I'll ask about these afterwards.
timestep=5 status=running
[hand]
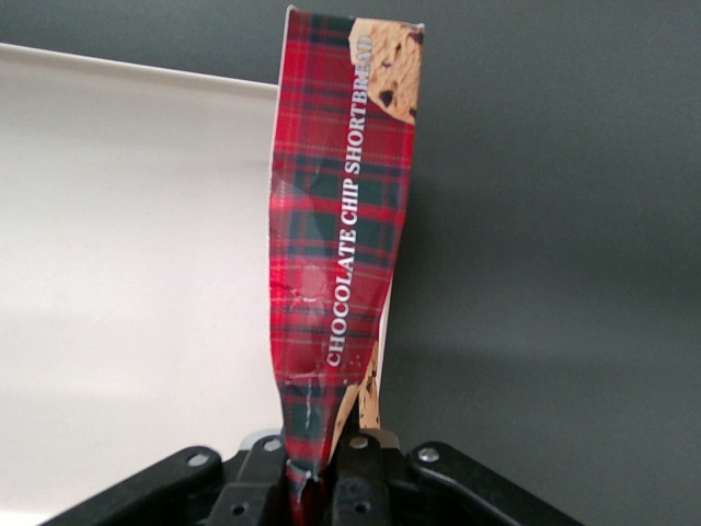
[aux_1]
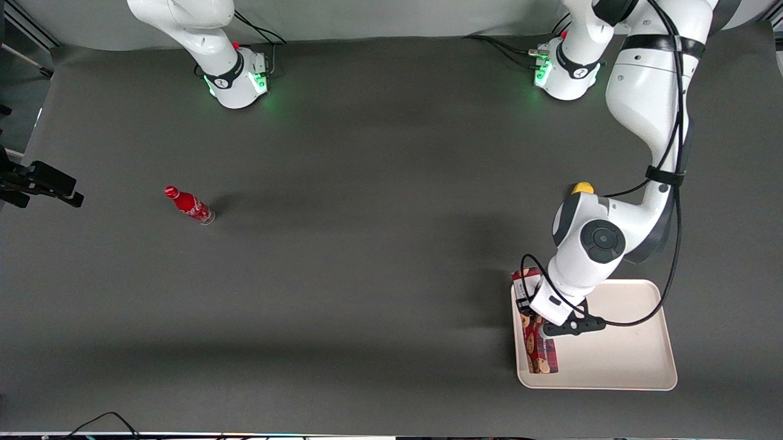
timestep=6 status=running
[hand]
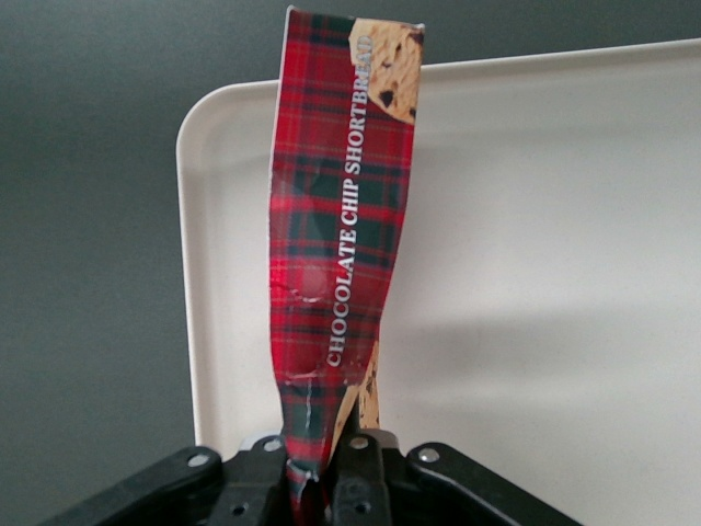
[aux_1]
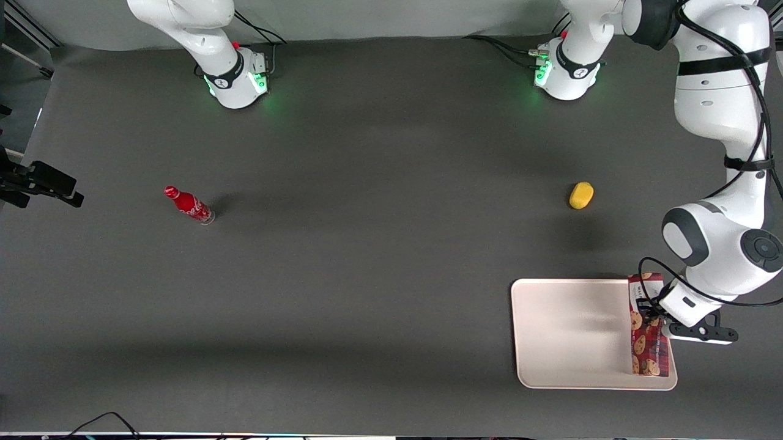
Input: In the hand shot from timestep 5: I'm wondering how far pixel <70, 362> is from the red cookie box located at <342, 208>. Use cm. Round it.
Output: 22 cm
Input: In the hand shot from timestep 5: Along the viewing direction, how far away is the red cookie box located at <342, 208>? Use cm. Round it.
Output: 11 cm
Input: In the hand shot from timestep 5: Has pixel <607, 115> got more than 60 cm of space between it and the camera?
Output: no
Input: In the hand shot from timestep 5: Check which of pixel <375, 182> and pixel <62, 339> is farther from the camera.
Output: pixel <62, 339>
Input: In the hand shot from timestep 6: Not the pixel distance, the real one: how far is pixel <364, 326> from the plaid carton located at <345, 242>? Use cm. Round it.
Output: 2 cm
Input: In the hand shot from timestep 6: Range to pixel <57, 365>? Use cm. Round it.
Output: 22 cm
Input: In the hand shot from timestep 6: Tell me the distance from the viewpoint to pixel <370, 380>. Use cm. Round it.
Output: 14 cm
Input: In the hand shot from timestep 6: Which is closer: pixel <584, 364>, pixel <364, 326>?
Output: pixel <364, 326>
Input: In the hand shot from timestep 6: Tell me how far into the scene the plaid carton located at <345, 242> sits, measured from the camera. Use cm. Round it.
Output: 10 cm
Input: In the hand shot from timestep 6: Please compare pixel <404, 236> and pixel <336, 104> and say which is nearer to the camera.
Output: pixel <336, 104>
